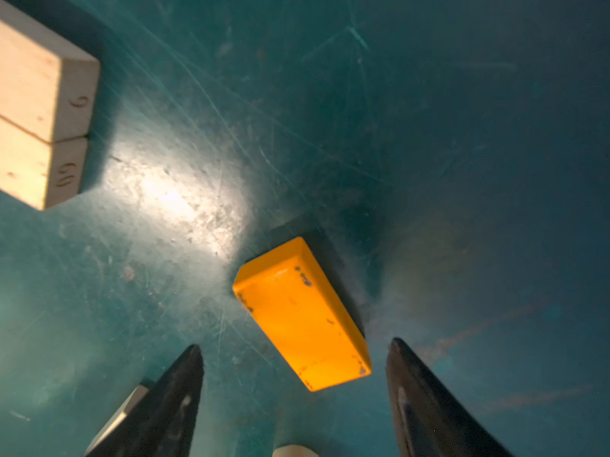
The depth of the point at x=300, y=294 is 9 cm.
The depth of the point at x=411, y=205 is 9 cm.
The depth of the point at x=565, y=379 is 12 cm.
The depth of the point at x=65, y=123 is 7 cm.
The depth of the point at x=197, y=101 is 8 cm.
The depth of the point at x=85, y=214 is 10 cm.
